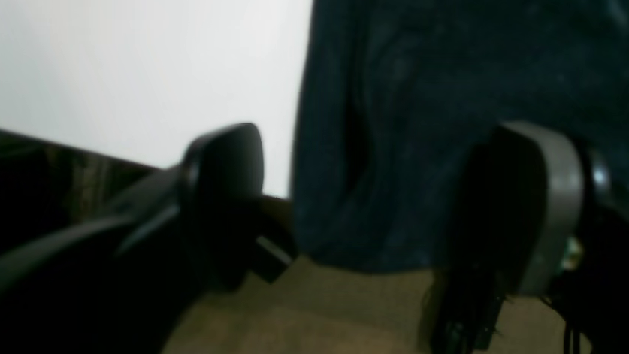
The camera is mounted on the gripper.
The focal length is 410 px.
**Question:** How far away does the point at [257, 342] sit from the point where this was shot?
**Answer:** 91.7 centimetres

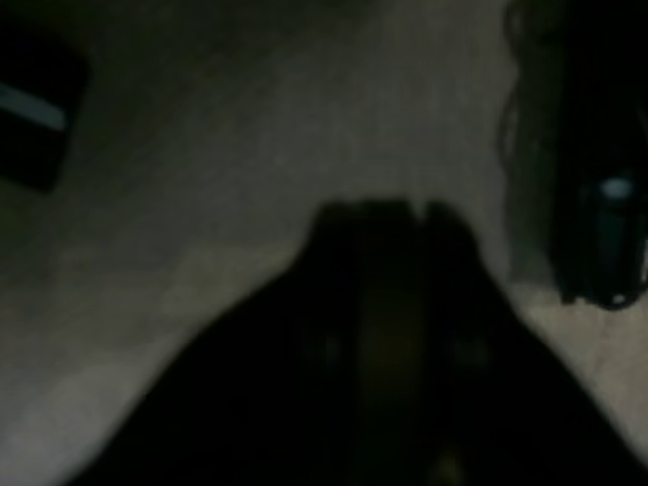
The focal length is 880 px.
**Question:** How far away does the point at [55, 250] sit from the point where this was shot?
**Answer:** 74.0 centimetres

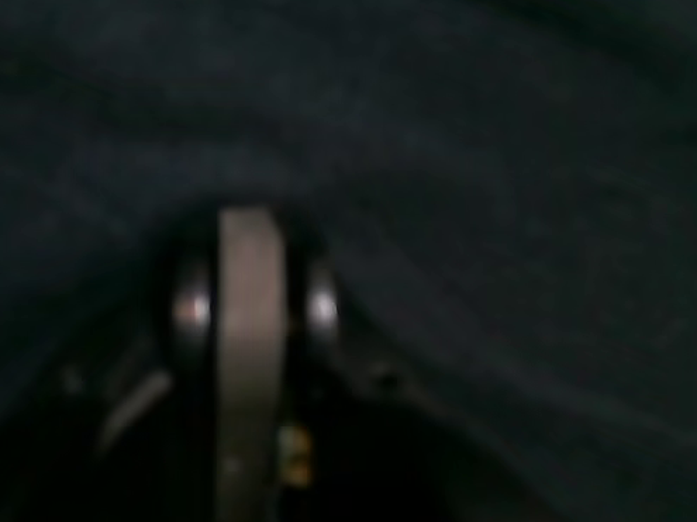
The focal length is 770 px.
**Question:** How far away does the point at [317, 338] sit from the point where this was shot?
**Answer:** 9.6 centimetres

